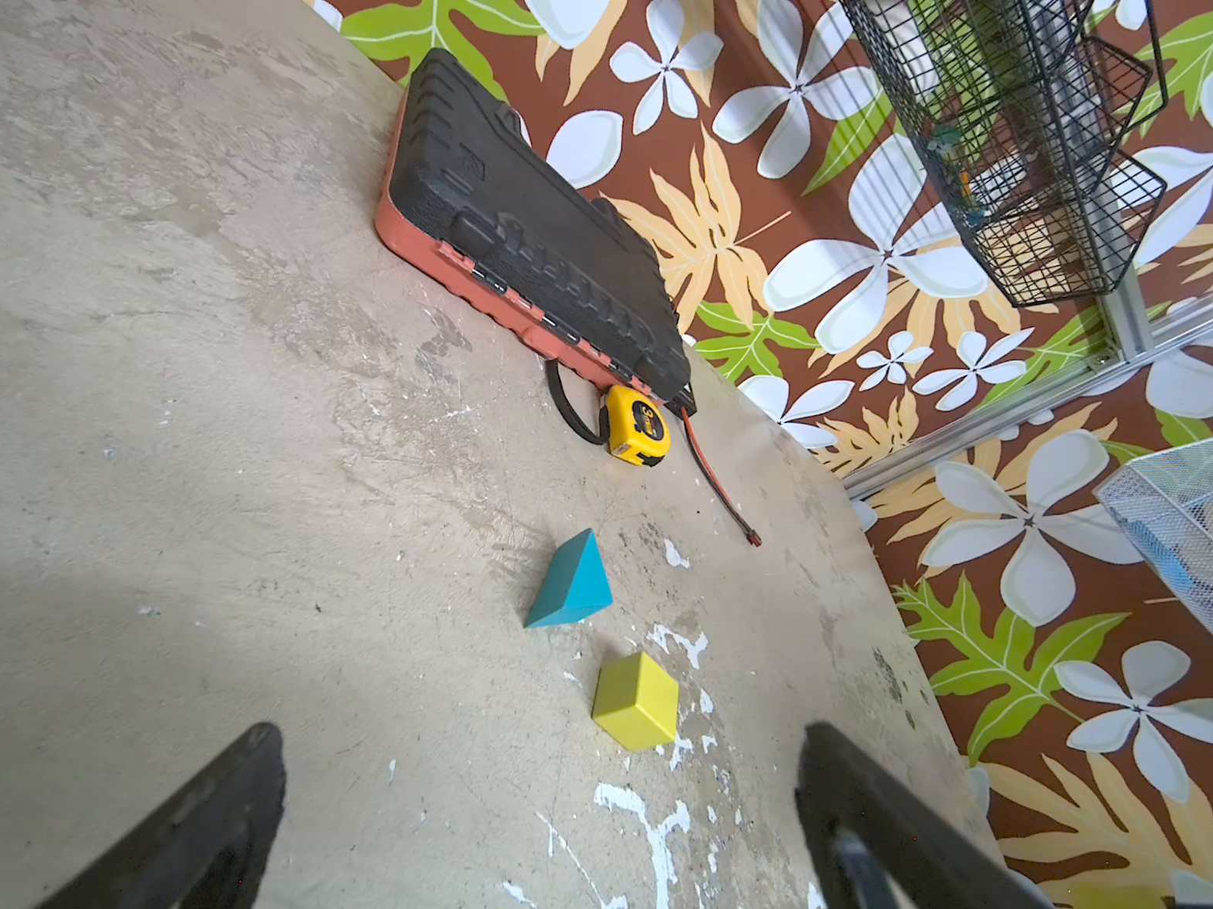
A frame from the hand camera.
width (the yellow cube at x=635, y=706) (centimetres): 4.2
